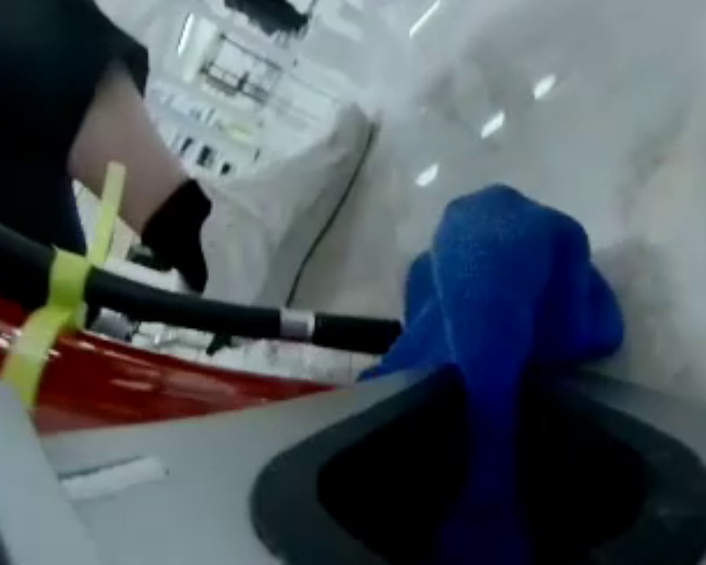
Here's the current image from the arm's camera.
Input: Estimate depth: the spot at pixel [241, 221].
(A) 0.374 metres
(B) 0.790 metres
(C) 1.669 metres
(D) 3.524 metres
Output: (A) 0.374 metres
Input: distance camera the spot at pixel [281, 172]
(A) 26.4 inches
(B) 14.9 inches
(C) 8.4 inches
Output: (B) 14.9 inches
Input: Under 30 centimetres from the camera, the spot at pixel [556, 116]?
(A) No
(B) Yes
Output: (B) Yes
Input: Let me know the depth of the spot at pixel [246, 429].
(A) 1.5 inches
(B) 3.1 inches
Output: (B) 3.1 inches
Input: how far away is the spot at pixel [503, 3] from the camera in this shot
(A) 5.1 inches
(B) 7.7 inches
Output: (B) 7.7 inches
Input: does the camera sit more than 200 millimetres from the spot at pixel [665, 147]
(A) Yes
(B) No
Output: (B) No
